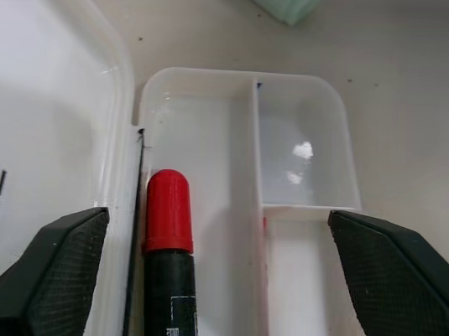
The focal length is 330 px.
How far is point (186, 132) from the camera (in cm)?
15.0
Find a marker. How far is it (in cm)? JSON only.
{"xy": [169, 281], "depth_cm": 11.6}
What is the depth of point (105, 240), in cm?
12.8
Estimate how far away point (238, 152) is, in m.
0.147
